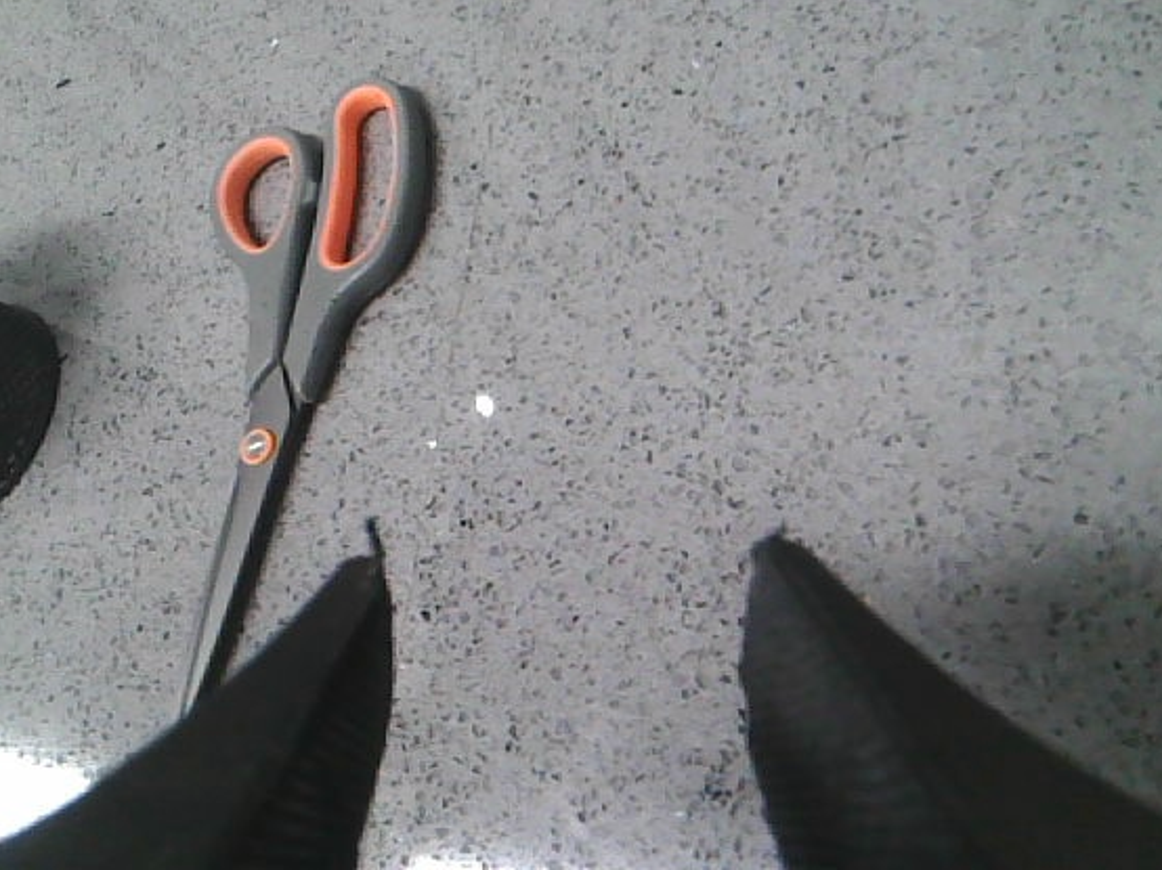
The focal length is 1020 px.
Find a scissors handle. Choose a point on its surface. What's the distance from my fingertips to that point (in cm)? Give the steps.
Where the fingertips would meet: at (582, 624), depth ≈ 11.7 cm
Scissors handle: at (342, 277), depth ≈ 29.9 cm
Ahead = object depth − fingertip depth = 29.9 − 11.7 = 18.2 cm
Right of the fingertips ≈ -6.9 cm
Down from the fingertips ≈ -5.1 cm
Distance = √(ahead² + right² + down²) = √(18.2² + (-6.9)² + (-5.1)²) = 20.1 cm
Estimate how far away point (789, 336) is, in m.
0.248
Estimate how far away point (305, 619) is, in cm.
9.7
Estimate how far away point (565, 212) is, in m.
0.290
